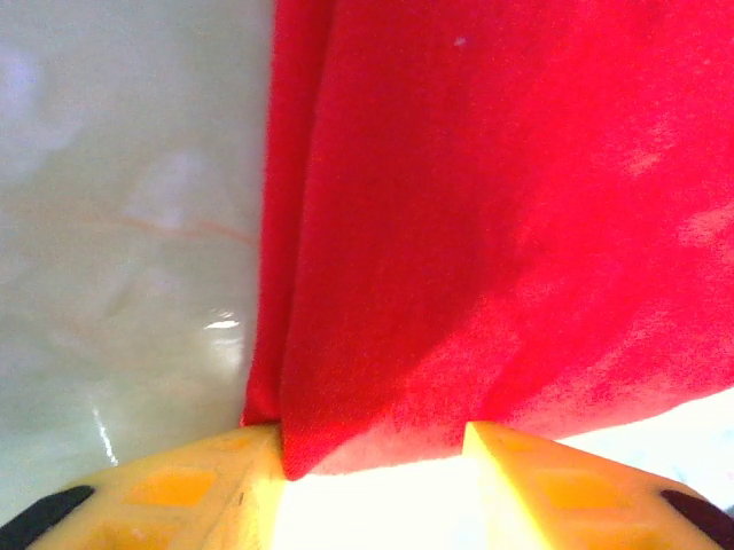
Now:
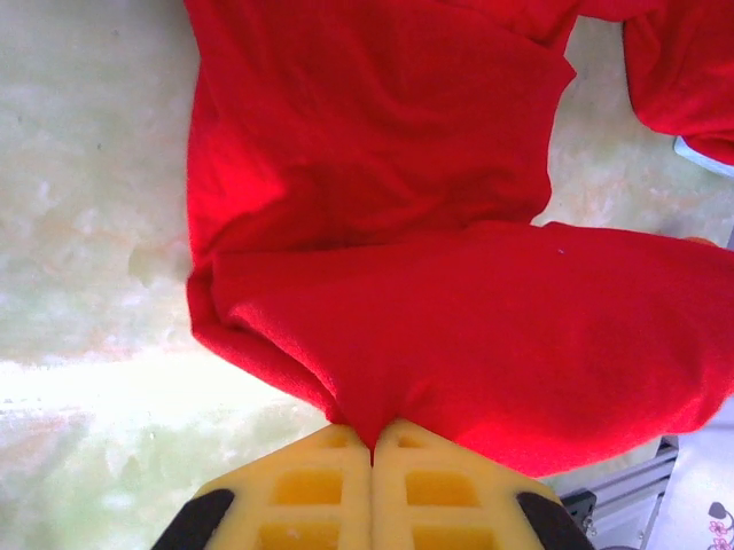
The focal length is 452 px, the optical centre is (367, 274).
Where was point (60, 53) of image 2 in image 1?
out of view
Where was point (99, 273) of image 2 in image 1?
[203, 334]
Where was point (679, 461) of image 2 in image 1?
out of view
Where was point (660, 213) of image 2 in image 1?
out of view
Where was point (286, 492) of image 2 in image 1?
on the gripper
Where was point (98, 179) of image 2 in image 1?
[203, 49]
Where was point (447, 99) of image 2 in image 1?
out of view
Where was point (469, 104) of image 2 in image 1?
out of view
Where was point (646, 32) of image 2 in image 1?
out of view
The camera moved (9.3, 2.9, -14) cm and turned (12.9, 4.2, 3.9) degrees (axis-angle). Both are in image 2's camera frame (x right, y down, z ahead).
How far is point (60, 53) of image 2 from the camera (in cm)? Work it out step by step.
In image 1: out of view, so can't triangulate
Estimated depth ≈ 18.0 cm
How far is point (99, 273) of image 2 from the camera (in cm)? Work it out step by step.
In image 1: (203, 334)
Lens distortion: small
Corrected for the turn = (203, 334) rotated by (-12.9, -4.2, -3.9) degrees = (161, 460)
Parallax in y = 460 − 273 = 187 px
Pixels from centre = 460 − 274 = 186 px
Depth = (focal length × move down − pixels from centre × move ahead) / parallax = (452 × 2.9 − 186 × (-14)) / 187 = (1310.8 − (-2604)) / 187 = 3914.8 / 187 = 20.9 cm
